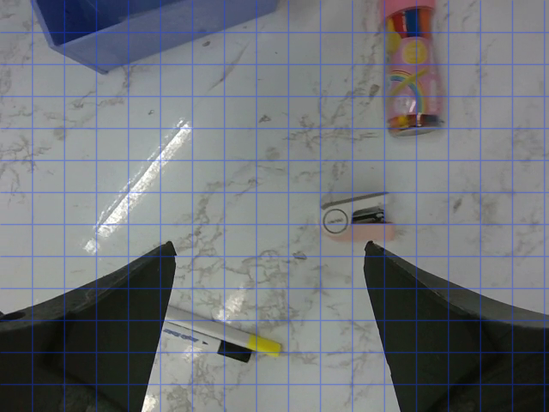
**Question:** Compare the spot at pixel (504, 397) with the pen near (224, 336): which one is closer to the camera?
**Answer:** the spot at pixel (504, 397)

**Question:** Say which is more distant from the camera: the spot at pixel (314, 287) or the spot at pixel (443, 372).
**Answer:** the spot at pixel (314, 287)

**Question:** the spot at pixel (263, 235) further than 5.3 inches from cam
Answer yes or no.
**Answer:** yes

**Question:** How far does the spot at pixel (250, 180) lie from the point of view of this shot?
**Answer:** approximately 12.0 inches

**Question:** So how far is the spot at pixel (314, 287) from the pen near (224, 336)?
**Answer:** approximately 3.7 inches

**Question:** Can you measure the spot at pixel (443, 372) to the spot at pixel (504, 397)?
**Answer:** approximately 0.8 inches

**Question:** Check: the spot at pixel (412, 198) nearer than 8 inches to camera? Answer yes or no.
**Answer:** no

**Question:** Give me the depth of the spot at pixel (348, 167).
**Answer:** approximately 12.0 inches

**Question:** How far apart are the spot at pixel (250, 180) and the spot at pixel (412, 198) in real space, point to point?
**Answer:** approximately 5.9 inches

